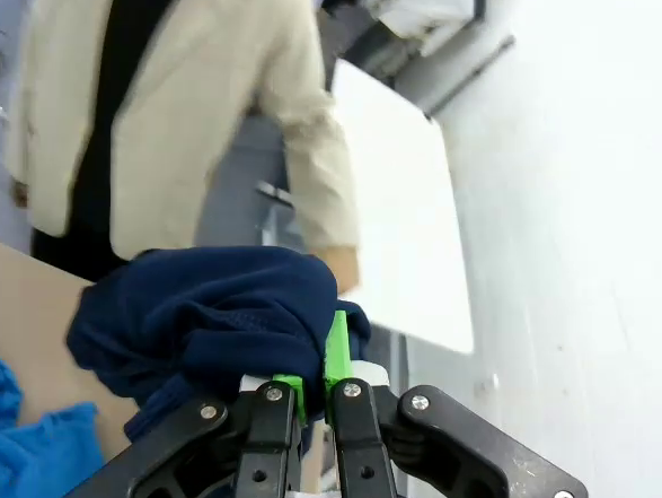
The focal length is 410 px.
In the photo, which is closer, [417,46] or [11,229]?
[11,229]

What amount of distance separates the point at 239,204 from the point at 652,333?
6.465ft

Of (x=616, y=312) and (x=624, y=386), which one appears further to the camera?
(x=616, y=312)

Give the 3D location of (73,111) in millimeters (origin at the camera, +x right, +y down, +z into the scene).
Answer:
(-422, -227, 555)

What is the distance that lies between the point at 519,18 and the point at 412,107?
1424 millimetres

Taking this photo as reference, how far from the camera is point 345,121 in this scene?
4.612 feet

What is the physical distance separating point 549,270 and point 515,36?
167.2cm

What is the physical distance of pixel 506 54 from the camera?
2305mm

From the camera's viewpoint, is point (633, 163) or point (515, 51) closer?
point (633, 163)

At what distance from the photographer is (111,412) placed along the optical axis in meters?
0.588

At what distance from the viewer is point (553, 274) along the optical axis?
1.541 m

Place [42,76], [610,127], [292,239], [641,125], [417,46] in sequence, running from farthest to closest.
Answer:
[417,46] → [292,239] → [610,127] → [641,125] → [42,76]

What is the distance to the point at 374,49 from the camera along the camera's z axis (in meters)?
2.700

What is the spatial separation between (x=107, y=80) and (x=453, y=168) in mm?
2220

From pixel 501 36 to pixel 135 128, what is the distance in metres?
2.676

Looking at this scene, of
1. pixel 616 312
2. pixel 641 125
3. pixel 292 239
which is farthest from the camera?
pixel 292 239

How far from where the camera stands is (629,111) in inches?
54.67

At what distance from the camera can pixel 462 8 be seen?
230.1cm

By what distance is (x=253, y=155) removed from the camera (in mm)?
2374

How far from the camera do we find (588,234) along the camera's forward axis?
1446 mm

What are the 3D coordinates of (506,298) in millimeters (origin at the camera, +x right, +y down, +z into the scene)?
(793, 222, 1724)

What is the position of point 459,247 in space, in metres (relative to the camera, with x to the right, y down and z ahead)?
(0.456, -0.005, 1.407)

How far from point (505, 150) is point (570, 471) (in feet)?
5.341
